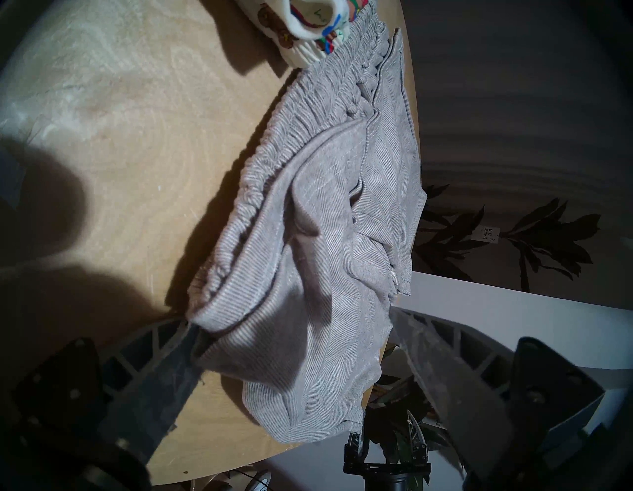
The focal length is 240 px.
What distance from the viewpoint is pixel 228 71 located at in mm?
98

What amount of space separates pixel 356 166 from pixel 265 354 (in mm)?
140

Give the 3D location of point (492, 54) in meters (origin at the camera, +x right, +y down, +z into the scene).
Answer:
(0.596, -0.625, 0.617)

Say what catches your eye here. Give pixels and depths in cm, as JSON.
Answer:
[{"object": "grey cloth", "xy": [325, 257], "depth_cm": 13.0}]

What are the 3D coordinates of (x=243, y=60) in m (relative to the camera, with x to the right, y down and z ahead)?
(-0.032, -0.087, 0.103)

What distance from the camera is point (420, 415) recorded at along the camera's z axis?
0.793 meters

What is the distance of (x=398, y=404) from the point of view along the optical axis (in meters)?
0.845

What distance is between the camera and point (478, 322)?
0.696m

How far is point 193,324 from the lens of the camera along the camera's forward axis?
0.083 metres

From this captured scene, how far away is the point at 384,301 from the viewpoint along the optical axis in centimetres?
37.7

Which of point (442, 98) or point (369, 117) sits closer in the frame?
point (369, 117)

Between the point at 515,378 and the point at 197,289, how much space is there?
10.7 cm

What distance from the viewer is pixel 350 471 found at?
34.9 cm

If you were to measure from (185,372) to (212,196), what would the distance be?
2.79 inches

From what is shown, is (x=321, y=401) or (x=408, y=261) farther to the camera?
(x=408, y=261)

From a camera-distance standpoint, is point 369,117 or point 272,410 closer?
point 272,410

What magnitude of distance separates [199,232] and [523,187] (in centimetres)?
146.9

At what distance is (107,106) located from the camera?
0.204 feet
